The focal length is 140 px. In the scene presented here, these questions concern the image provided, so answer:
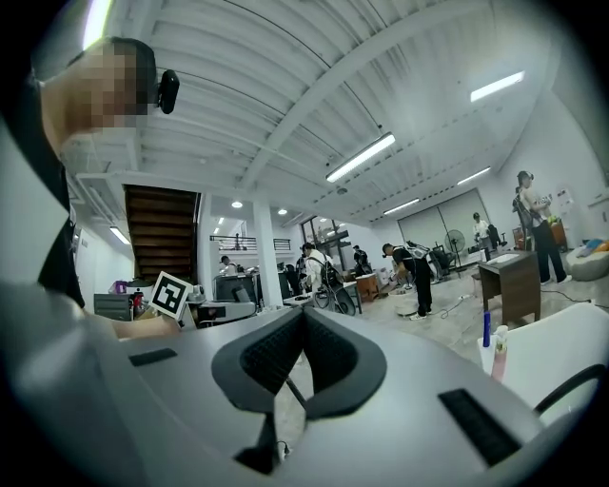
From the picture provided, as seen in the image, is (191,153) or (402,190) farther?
(402,190)

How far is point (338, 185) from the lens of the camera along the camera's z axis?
3.028 m

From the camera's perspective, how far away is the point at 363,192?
3458 millimetres

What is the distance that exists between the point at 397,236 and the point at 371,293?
85.11 inches

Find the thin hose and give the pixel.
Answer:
(294, 392)

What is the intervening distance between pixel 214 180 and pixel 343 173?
202.3 centimetres

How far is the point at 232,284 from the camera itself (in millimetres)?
2004

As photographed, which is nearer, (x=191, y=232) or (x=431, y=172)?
(x=191, y=232)

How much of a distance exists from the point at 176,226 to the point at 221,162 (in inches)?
64.51

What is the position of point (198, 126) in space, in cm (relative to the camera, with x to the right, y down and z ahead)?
(-123.2, -128.6, 114.6)

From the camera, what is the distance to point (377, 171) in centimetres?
250.8

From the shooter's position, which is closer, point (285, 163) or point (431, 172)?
point (285, 163)

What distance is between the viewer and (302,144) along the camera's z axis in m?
1.812

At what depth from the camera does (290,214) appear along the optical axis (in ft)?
15.123

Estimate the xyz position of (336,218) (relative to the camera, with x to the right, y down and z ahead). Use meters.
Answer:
(0.842, -0.644, 4.117)

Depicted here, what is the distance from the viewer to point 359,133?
173.3cm

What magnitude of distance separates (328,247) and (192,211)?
4.039 meters

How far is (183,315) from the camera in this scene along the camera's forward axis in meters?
0.171
